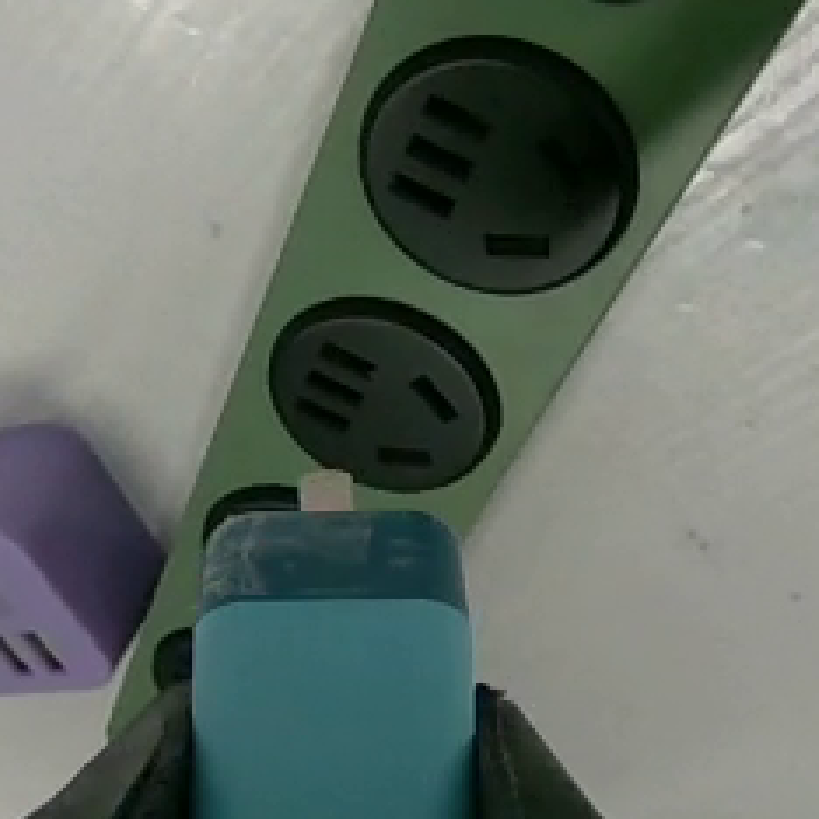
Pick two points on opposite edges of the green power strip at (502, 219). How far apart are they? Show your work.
Physical size ≈ 4.5 cm
Endpoints: (333, 113), (617, 292)
Size in pixels = √((617 - 333)² + (292 - 113)²) = 336 px
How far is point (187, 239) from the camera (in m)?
0.239
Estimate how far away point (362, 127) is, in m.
0.180
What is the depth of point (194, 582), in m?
0.260
